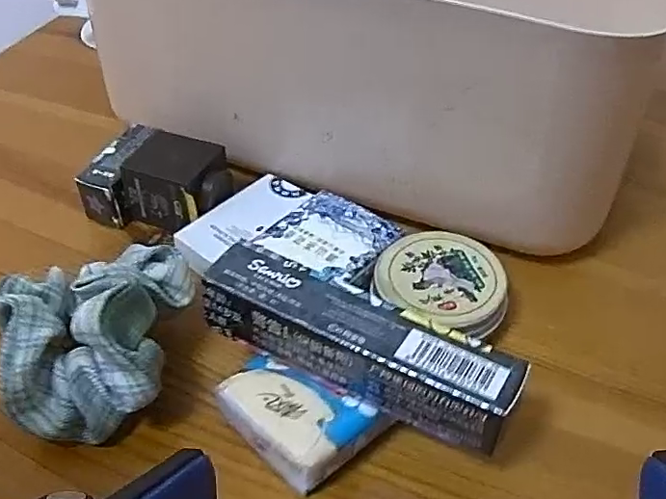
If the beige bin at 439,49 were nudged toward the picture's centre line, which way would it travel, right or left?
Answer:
left
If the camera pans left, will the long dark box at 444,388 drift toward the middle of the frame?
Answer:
no
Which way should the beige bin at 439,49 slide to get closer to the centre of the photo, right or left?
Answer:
left
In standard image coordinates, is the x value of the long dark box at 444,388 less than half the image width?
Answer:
no
